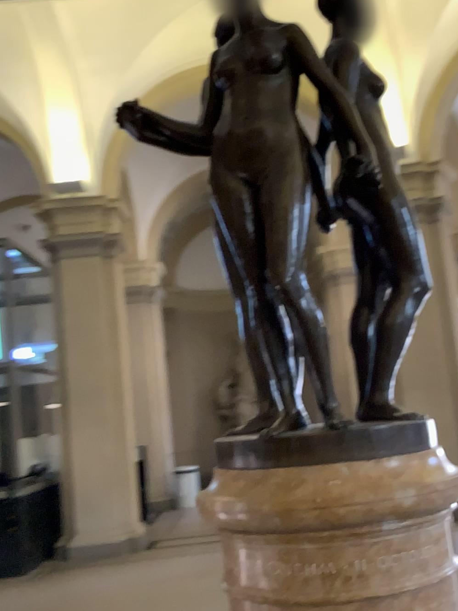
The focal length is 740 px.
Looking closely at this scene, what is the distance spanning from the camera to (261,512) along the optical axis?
4.25 feet

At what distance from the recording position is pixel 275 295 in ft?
4.51

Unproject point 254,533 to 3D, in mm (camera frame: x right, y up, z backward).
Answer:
(46, -409, -1333)

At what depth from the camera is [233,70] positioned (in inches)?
57.6

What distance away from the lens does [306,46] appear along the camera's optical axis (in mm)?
1466

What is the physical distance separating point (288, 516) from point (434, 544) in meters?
0.29

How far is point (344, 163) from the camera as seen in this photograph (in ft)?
4.99

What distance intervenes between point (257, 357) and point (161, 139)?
0.49 metres

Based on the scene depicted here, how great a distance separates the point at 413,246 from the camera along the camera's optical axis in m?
1.51

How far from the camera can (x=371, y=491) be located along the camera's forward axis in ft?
4.13

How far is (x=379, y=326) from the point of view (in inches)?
59.4

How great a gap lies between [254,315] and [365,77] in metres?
0.55

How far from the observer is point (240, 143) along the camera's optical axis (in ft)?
4.67

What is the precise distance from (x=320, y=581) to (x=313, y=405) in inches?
12.1

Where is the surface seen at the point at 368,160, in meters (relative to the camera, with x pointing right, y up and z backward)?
(0.28, 0.30, -1.50)

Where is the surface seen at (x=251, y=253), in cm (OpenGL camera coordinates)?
(4, 10, -143)
